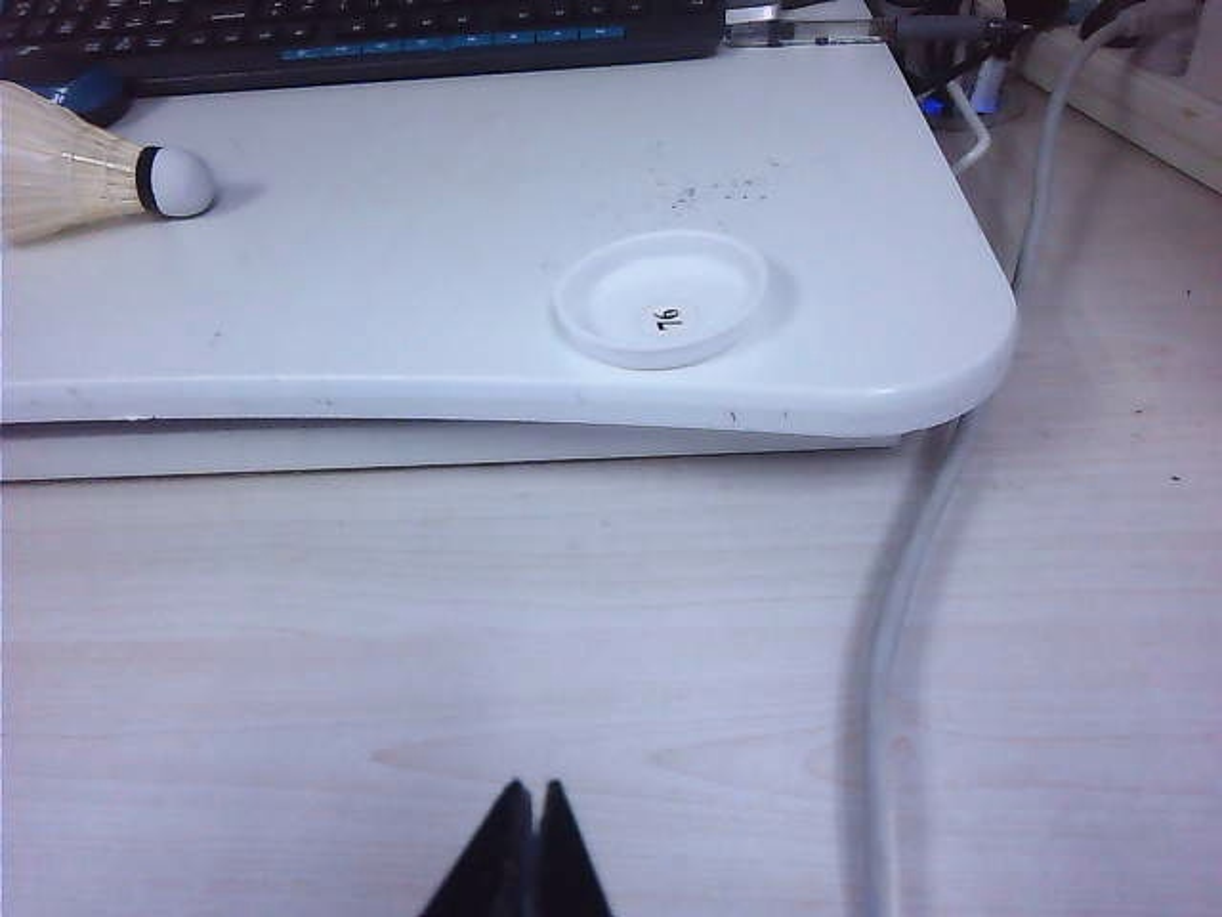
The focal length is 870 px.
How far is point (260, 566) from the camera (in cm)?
29.4
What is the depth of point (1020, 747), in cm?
22.6
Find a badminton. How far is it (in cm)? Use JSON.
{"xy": [98, 182], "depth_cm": 33.8}
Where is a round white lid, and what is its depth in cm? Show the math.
Position in the image: (661, 297)
Opposite edges: (552, 300), (764, 300)
Size in the image = 764 - 552 = 212 px
Physical size ≈ 6.7 cm
Distance = focal length * physical size / size in the image = 870 * 6.7 / 212 = 27.5 cm
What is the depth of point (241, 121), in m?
0.435
